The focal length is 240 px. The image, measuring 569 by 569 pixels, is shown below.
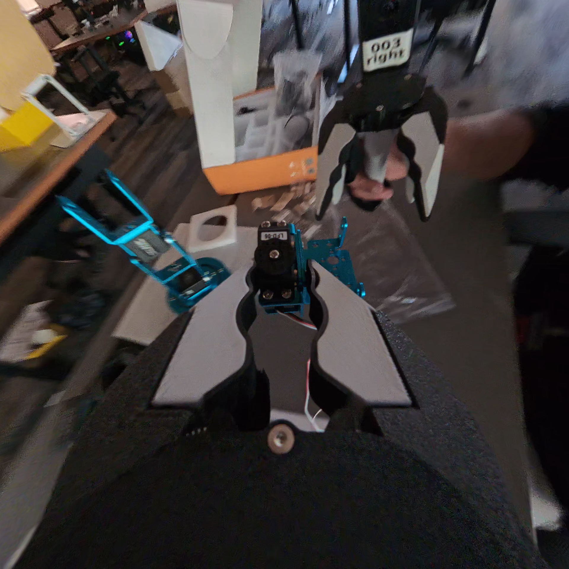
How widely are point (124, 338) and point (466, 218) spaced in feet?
2.397

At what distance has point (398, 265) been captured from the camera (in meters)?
0.439

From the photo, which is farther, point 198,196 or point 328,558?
point 198,196

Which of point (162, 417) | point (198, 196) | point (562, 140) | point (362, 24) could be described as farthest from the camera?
point (198, 196)

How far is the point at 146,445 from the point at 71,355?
6.508 feet

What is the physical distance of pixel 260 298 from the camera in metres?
0.132

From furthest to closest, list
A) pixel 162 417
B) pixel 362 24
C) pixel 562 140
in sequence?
pixel 562 140
pixel 362 24
pixel 162 417

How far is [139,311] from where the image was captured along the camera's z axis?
0.536m

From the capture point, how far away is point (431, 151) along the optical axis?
0.625ft

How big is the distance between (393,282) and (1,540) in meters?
0.764

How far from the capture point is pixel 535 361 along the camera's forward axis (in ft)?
1.205

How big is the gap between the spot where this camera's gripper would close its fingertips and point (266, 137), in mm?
601

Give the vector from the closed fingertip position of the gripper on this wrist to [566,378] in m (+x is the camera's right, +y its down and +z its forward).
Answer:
(0.399, 0.147, 0.185)

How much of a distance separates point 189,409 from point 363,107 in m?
0.276

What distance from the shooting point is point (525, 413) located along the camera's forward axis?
0.371 meters

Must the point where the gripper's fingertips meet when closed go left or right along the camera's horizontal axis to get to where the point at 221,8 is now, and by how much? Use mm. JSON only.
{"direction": "left", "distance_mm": 92}

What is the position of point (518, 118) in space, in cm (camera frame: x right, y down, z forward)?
(34.7, -24.7, 35.5)

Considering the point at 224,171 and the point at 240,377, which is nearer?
the point at 240,377

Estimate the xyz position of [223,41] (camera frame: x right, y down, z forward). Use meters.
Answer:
(-0.096, -0.382, 0.374)

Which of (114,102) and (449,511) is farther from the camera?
(114,102)

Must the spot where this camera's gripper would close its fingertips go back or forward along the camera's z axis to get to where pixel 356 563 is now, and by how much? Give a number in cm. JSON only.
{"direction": "back", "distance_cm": 11.6}

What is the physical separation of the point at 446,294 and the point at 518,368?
13.1 centimetres

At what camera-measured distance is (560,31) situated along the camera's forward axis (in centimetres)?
179.9

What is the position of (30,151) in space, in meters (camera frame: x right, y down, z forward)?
(-1.119, -0.584, 1.051)

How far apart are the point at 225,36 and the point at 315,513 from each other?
545mm

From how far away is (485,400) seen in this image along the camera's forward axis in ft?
1.047

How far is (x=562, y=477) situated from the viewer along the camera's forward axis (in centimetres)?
35.2
